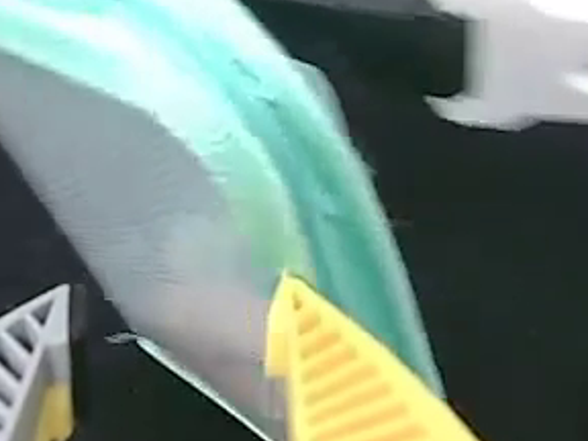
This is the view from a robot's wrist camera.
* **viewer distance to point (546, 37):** 12 cm
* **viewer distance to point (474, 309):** 35 cm
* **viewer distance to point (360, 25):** 14 cm
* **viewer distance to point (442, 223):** 37 cm
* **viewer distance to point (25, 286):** 34 cm
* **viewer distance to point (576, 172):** 40 cm
